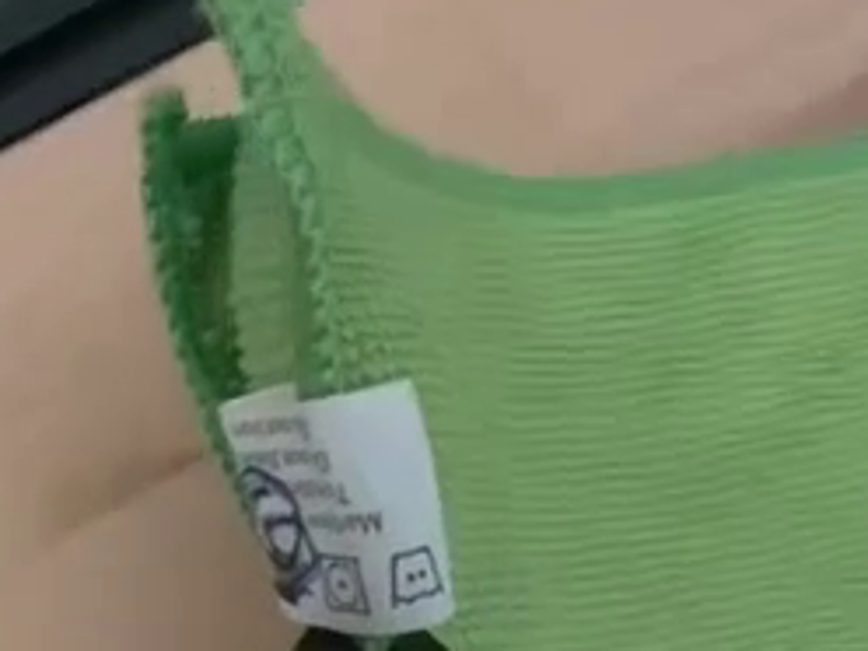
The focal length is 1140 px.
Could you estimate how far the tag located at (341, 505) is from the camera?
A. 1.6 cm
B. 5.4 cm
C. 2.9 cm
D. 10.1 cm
D. 10.1 cm
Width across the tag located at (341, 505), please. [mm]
17 mm
